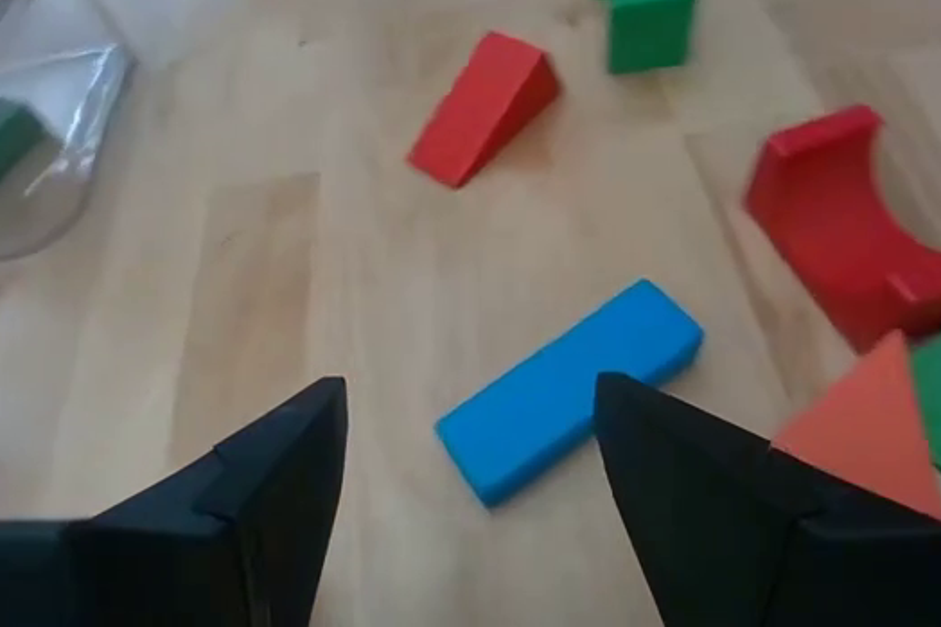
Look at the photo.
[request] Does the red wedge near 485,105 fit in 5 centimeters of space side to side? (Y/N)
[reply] Y.
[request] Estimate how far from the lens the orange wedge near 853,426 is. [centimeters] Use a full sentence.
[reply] The orange wedge near 853,426 is at a depth of 12.4 centimeters.
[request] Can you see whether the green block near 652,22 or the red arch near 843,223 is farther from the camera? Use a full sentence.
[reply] In this photo, of the green block near 652,22 and the red arch near 843,223, the more distant one is the green block.
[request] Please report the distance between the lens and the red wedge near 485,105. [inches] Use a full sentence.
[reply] The depth of the red wedge near 485,105 is 8.6 inches.
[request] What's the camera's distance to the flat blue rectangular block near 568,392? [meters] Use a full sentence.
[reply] Looking through the camera, the flat blue rectangular block near 568,392 is about 0.157 meters away.
